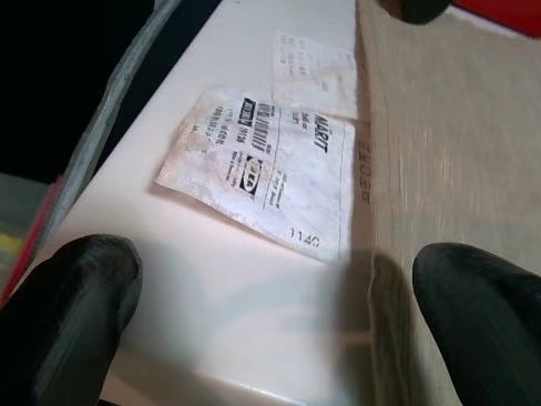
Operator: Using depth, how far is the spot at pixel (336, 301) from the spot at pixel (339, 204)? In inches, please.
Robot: 1.4
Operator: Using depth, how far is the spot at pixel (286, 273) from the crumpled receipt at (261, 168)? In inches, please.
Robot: 1.4
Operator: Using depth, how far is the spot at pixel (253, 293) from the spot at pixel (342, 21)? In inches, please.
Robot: 7.3
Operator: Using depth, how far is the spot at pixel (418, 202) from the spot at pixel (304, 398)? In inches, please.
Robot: 2.9
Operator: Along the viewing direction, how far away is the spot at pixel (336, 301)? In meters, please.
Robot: 0.116
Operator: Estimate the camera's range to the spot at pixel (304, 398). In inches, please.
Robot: 3.8
